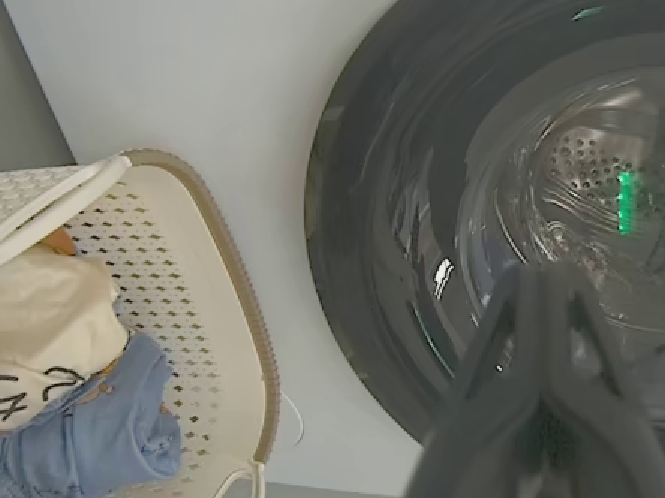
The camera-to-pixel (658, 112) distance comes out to 43.0 centimetres.
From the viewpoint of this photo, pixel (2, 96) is 55.9 centimetres away.
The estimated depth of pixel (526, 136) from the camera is 46.0 centimetres.
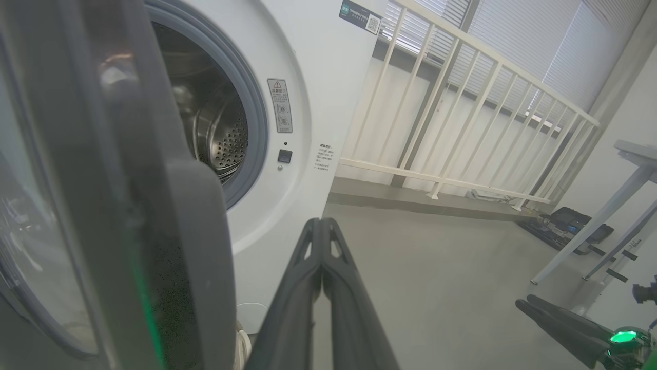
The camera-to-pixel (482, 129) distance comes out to 151.3 centimetres.
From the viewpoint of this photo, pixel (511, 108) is 149.3 centimetres away.
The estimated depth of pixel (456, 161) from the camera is 157.2 centimetres.
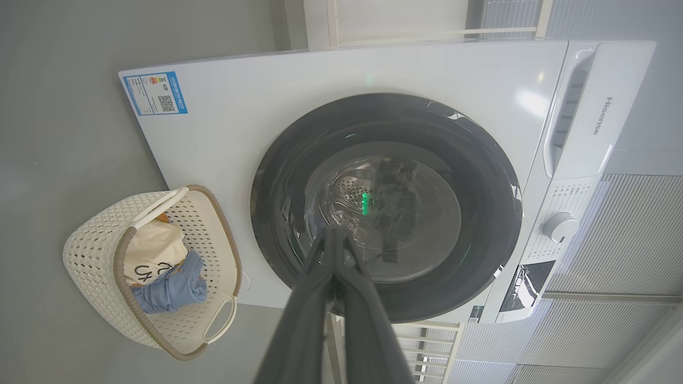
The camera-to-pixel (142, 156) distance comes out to 47.5 centimetres.
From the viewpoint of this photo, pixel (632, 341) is 175.5 centimetres away.
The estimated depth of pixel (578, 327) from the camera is 174.9 centimetres.
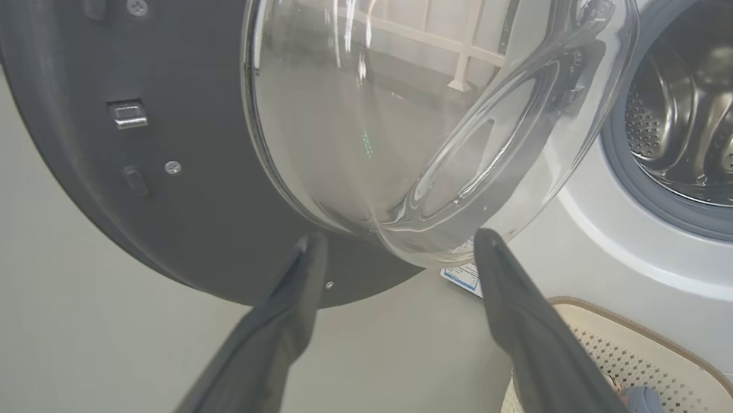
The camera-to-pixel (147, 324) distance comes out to 56.6 centimetres.
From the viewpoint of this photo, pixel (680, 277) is 44.4 centimetres away.
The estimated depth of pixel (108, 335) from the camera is 54.9 centimetres.
